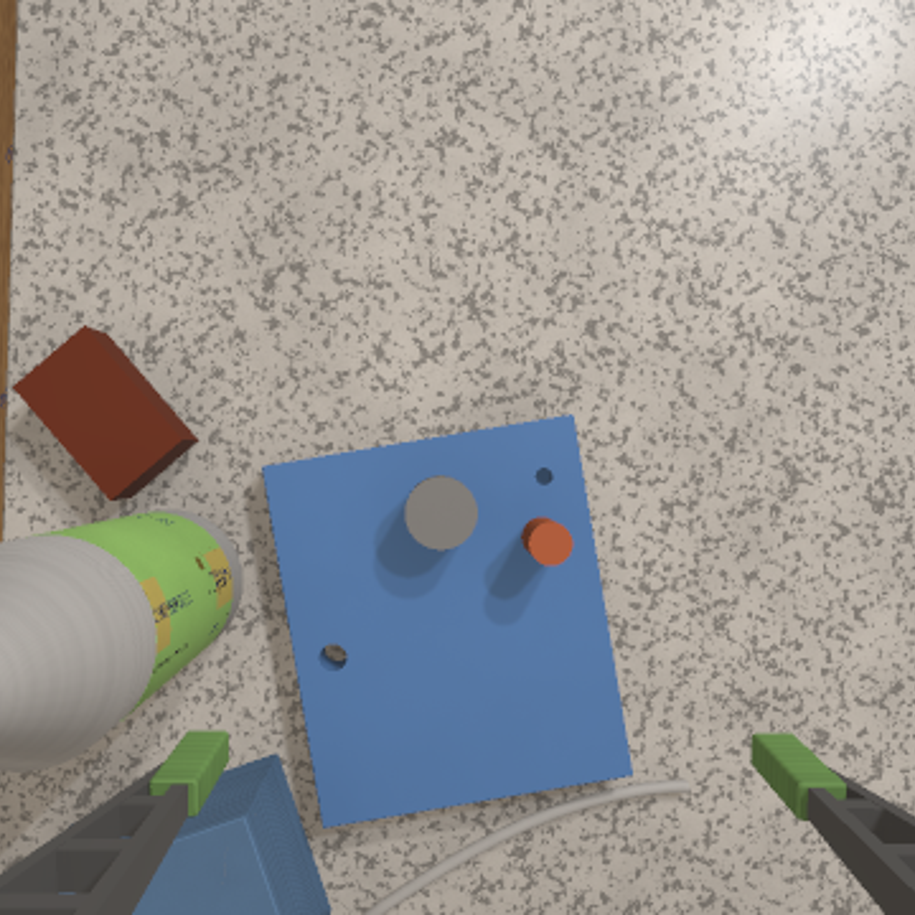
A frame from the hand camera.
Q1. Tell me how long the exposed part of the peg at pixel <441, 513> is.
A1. Roughly 0.017 m

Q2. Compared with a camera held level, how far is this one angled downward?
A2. Roughly 88°

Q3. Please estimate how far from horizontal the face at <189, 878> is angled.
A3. Roughly 0°

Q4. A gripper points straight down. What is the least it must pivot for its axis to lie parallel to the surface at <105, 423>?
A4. Roughly 90°

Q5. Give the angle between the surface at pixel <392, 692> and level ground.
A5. Roughly 0°

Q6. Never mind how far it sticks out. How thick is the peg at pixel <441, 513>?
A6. Roughly 0.027 m

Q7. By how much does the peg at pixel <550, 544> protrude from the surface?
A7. Roughly 0.021 m

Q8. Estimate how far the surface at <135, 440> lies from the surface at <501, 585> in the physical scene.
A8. Roughly 0.155 m

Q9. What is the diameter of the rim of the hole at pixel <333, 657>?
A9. Roughly 0.011 m

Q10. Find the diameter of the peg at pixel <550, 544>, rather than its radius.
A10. Roughly 0.016 m

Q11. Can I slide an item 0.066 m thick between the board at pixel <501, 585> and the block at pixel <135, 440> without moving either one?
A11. Nope

